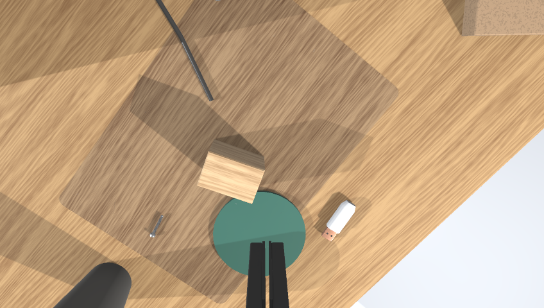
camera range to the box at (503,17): 35.2 centimeters.
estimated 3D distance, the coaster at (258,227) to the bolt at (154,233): 10.8 centimeters.
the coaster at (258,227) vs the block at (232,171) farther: The coaster.
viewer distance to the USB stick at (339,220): 41.1 centimeters.
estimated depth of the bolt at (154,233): 41.3 centimeters.
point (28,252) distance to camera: 41.9 centimeters.
